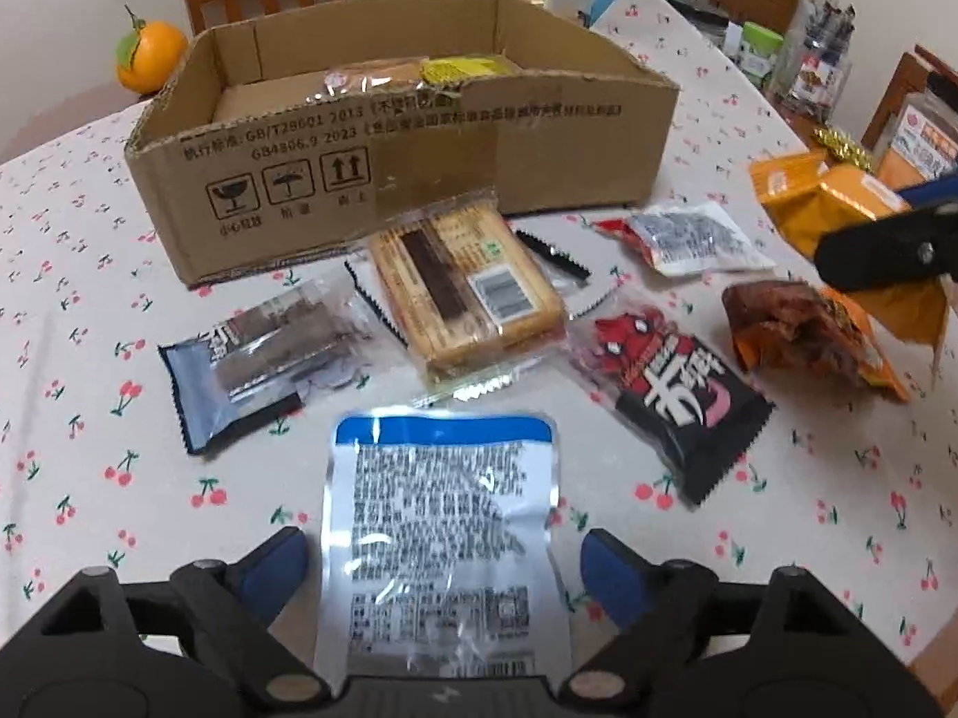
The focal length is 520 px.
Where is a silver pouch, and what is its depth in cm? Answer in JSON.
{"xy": [445, 524], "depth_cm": 15.6}
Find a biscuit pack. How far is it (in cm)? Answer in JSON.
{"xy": [466, 289], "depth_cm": 18.4}
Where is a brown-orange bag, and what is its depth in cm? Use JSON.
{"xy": [804, 337], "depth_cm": 18.2}
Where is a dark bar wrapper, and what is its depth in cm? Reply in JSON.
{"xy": [258, 358], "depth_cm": 18.1}
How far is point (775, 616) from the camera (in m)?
0.069
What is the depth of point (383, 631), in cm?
14.2
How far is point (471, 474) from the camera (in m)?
0.164
